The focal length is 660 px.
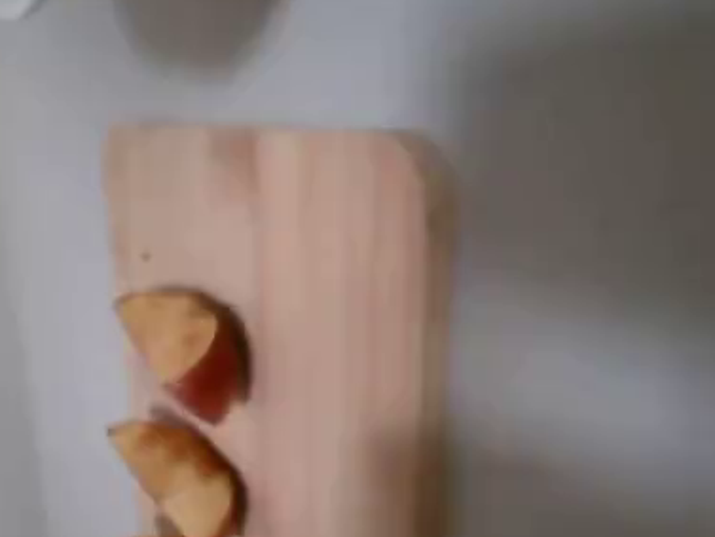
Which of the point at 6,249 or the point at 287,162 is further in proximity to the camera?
the point at 6,249

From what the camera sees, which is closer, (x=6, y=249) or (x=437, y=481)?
(x=437, y=481)

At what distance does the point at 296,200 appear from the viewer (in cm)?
9.2

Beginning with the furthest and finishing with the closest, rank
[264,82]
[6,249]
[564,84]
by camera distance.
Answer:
1. [6,249]
2. [264,82]
3. [564,84]

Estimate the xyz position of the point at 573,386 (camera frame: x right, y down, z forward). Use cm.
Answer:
(2.3, 1.3, 7.6)

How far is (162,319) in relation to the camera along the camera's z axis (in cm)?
9.9

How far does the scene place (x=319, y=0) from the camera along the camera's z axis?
0.09m

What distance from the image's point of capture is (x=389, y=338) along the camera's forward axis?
85 millimetres

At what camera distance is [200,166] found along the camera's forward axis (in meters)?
0.11

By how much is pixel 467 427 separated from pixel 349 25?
2.07 inches

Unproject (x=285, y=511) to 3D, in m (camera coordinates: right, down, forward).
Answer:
(-0.011, 0.040, 0.104)

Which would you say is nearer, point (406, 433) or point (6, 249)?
point (406, 433)

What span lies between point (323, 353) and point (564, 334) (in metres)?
0.03

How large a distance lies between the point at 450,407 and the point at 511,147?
32 millimetres

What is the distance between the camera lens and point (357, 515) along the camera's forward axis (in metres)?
0.09

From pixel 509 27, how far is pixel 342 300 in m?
0.04

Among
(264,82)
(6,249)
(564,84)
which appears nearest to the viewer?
(564,84)

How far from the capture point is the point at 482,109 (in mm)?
79

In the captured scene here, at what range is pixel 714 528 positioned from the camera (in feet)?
0.23

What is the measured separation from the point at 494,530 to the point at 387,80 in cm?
5.8

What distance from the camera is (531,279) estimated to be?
0.08 m

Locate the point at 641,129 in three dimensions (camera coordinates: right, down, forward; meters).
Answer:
(0.025, -0.012, 0.069)
